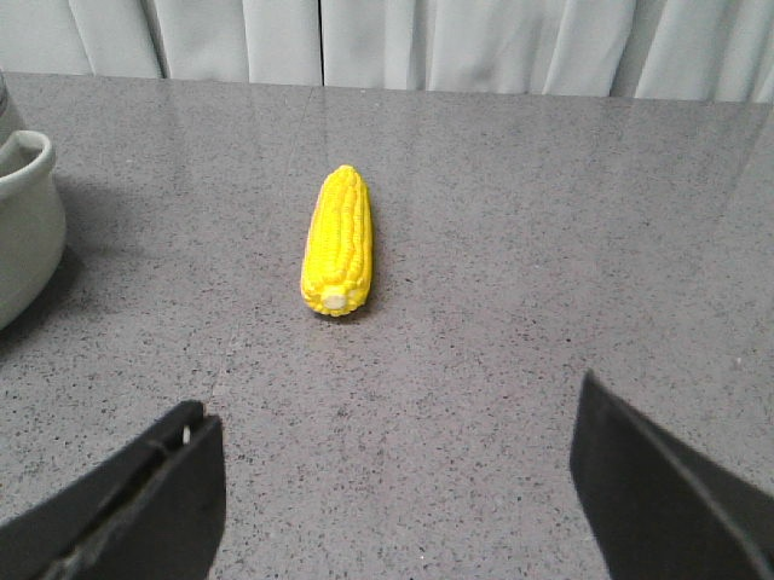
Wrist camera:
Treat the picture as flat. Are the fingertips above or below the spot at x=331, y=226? Below
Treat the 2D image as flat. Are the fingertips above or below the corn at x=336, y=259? Below
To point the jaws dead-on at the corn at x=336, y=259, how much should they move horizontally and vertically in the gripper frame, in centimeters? 3.7 cm left / 6.3 cm down
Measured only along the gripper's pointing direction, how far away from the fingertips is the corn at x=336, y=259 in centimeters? About 29.3 cm
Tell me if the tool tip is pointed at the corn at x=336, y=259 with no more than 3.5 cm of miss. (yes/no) No
